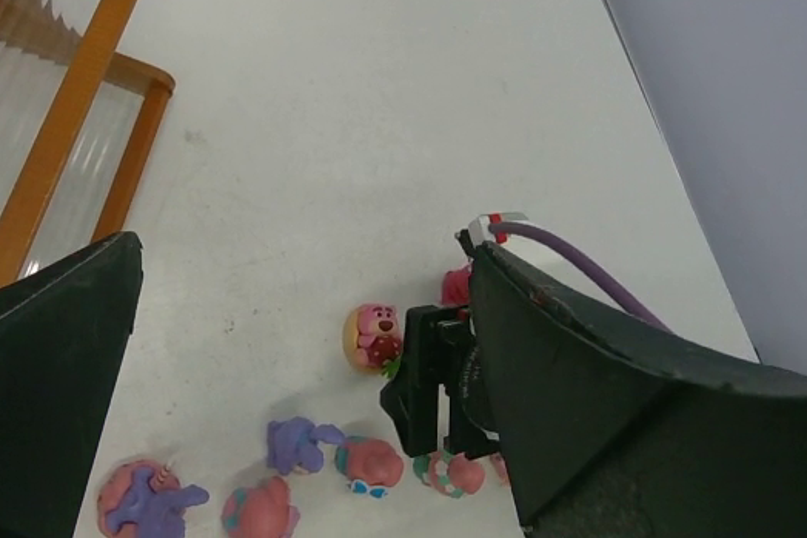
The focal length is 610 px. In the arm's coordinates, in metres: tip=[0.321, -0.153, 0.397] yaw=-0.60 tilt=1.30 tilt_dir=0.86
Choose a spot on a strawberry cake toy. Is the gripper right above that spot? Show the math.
Strawberry cake toy: at (373, 335)
Where the gripper would land: (136, 369)
Error right in the image ≈ 0.195 m
Error up in the image ≈ 0.036 m
Image right, in the arm's axes = (cos(yaw), sin(yaw)) = (cos(-0.60), sin(-0.60)) = (0.825, -0.565)
Image up, in the arm's axes = (-sin(yaw), cos(yaw)) = (0.565, 0.825)
Move = error right × image right + error up × image up = 0.195 × (0.825, -0.565) + 0.036 × (0.565, 0.825) = (0.181, -0.080) m
Target = tip + move = (0.321, -0.153) + (0.181, -0.080) = (0.502, -0.233) m
Distance to move = √(0.181² + (-0.080)²) = 0.198 m
Lined up (within 0.02 m)? 0.198 ≥ 0.02, so no
